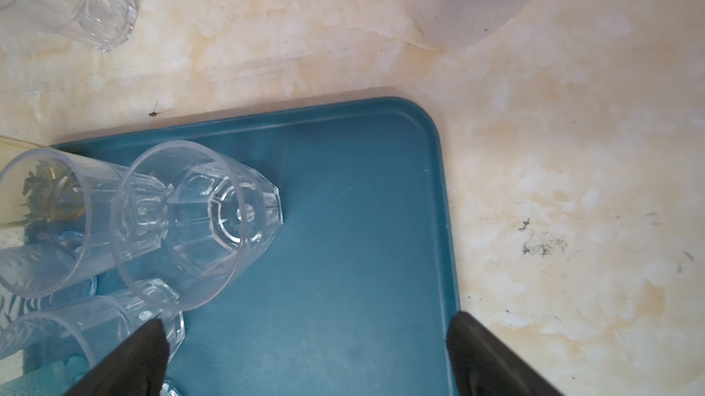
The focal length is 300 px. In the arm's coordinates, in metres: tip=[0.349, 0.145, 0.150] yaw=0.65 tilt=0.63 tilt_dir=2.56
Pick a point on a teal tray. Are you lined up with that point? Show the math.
Teal tray: at (332, 231)
Where the gripper would land if it went straight down: (353, 260)
Offset right in the picture ≈ -0.016 m
Offset up in the picture ≈ 0.020 m
Picture right, in the arm's axes = (cos(yaw), sin(yaw)) = (cos(0.65), sin(0.65)) = (0.796, 0.605)
Picture up, in the arm's axes = (-sin(yaw), cos(yaw)) = (-0.605, 0.796)
Move = offset right × picture right + offset up × picture up = -0.016 × (0.796, 0.605) + 0.020 × (-0.605, 0.796) = (-0.025, 0.006) m
Goal = tip + move = (0.349, 0.145) + (-0.025, 0.006) = (0.324, 0.151) m
Distance to move = √((-0.025)² + 0.006²) = 0.026 m
Lined up (within 0.02 m)? 0.026 ≥ 0.02, so no
